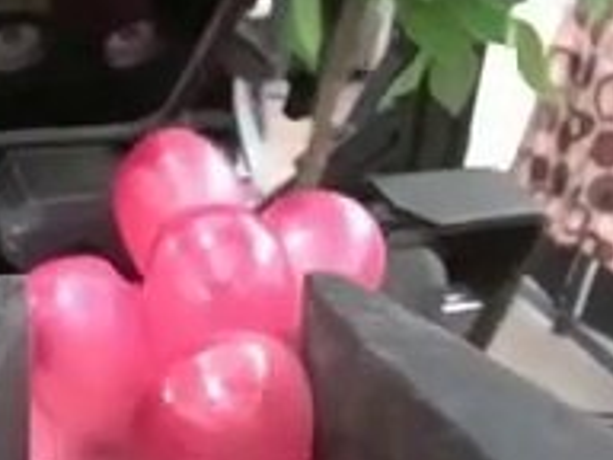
How far into the scene is the spot at (49, 432), counting from the camera? Answer: 0.105 meters.
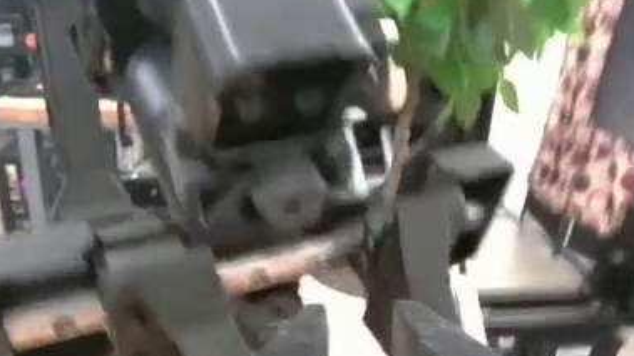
How far into the scene is the spot at (342, 111), counting from the camera? Answer: 0.168 meters.
